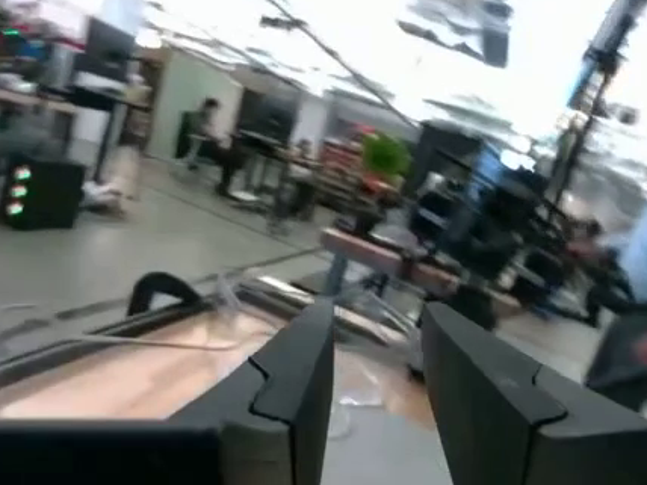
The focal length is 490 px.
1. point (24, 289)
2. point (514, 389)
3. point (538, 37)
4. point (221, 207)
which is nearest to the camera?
point (514, 389)

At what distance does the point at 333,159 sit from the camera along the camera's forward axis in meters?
5.62

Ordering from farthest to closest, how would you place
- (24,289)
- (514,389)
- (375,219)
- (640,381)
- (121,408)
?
(24,289) > (375,219) > (640,381) > (121,408) > (514,389)

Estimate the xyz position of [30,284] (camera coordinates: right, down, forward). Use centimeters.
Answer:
(-145.9, 21.1, 248.4)

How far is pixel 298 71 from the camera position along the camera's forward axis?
5565 mm

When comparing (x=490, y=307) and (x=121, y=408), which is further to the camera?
(x=490, y=307)

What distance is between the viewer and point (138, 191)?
198.86 inches

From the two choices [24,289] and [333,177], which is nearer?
[24,289]

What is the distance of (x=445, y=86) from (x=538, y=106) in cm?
100.9

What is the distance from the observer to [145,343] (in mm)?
618

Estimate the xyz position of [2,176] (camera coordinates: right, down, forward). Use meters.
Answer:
(-2.008, -0.417, 3.114)

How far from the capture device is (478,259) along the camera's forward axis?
0.57 metres

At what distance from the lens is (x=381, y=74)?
17.850ft

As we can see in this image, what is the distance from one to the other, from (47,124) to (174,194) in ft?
6.65

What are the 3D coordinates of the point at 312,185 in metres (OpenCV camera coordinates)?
(-0.126, -0.671, 5.725)

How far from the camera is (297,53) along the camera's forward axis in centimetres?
554.8

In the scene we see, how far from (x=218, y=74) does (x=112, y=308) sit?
3833 millimetres

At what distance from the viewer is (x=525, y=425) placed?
0.197 ft

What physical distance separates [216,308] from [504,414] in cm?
76.0

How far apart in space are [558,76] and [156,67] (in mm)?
4314

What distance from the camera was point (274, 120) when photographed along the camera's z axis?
5.68 meters

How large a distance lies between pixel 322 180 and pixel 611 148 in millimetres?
2969
